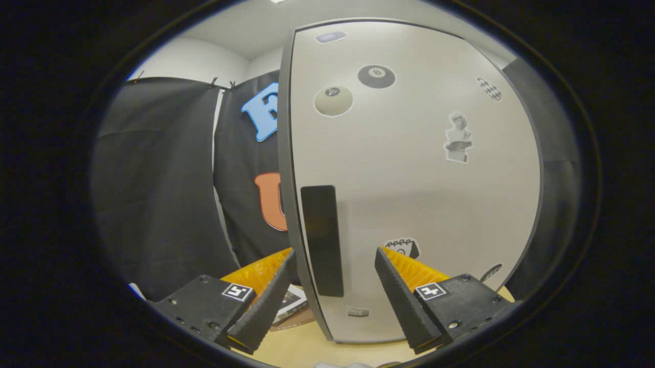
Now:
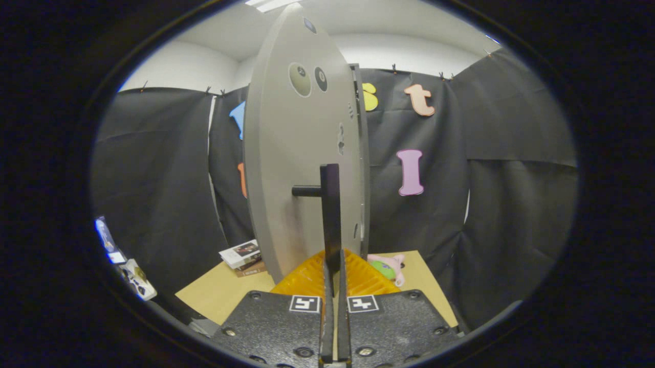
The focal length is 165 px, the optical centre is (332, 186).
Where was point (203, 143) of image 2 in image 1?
[206, 147]
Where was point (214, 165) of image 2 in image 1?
[221, 177]
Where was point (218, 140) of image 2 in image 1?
[227, 143]
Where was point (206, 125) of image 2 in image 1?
[211, 125]
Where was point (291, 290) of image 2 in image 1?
moved
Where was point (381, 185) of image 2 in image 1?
hidden
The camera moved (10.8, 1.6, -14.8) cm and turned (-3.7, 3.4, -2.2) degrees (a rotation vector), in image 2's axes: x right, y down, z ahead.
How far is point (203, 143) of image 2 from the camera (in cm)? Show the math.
Match in image 1: (206, 147)
Lens distortion: too large to triangulate
Depth ≈ 84.4 cm
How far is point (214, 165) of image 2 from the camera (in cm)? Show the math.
Match in image 1: (221, 177)
Lens distortion: too large to triangulate
Depth ≈ 94.0 cm
